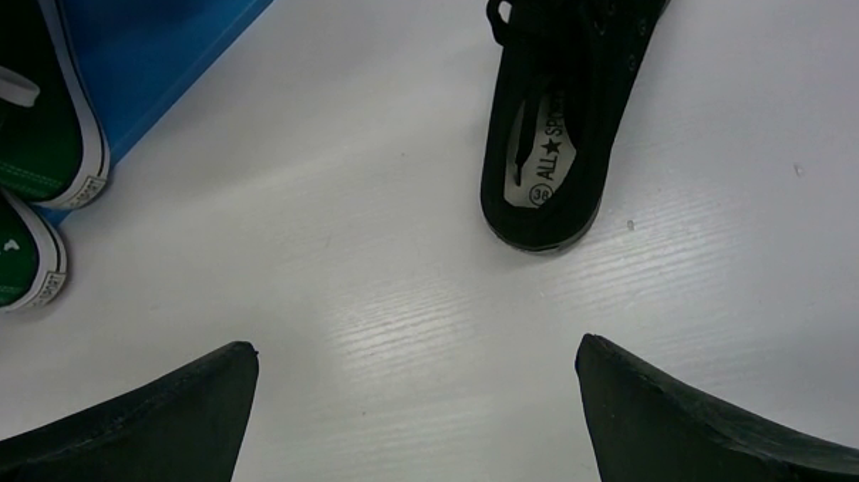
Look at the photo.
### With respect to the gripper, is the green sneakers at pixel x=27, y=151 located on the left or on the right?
left

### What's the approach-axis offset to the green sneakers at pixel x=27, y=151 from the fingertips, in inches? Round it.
about 8 in

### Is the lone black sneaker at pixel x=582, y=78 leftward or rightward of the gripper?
right

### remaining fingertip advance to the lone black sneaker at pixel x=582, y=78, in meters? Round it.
about 0.17 m

